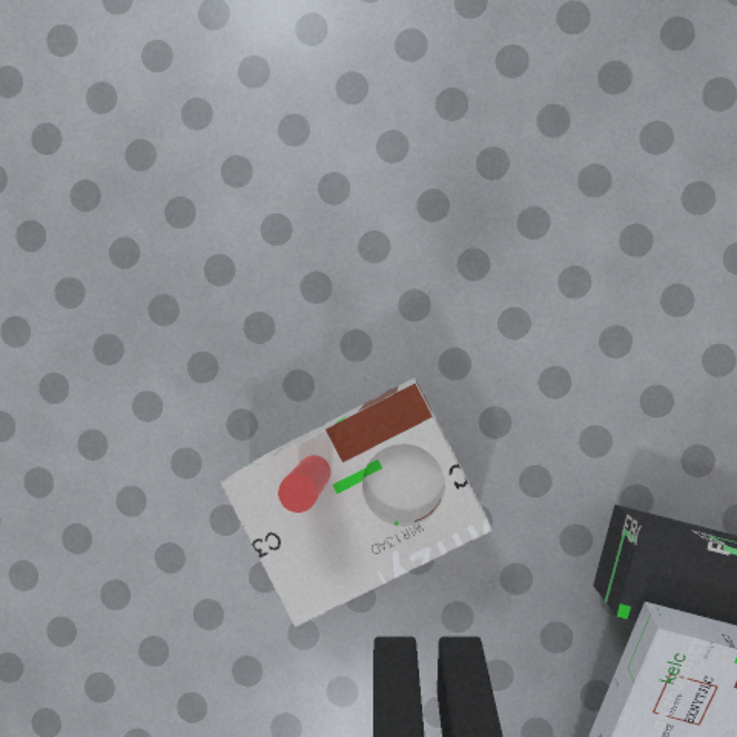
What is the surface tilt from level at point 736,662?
14°.
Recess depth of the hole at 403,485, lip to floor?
0.2 in.
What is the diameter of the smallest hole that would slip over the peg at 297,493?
0.4 in.
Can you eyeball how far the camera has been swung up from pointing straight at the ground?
4°.
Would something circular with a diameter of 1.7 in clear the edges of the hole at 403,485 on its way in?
No.
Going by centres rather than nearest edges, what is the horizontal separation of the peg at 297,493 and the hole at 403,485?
1.1 in.
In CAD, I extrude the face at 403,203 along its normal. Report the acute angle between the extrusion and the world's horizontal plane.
90°.
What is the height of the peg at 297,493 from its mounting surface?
1.1 in.
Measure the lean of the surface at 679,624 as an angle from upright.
14°.
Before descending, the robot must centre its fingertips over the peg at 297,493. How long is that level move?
1.6 in.
